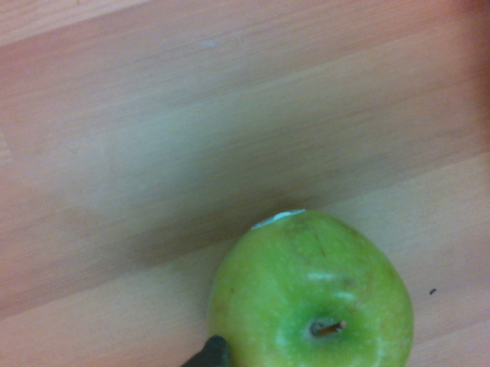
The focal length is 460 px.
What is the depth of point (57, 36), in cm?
17.9
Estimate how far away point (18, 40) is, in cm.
17.8
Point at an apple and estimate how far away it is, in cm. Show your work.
Position in the image: (307, 294)
Edge pixels: (211, 288), (406, 288)
Span in the image = 406 − 211 = 195 px
Actual span ≈ 6.1 cm
Depth = focal length × actual span ÷ span in the image = 460 × 6.1 ÷ 195 = 14.4 cm
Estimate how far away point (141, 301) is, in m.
0.190
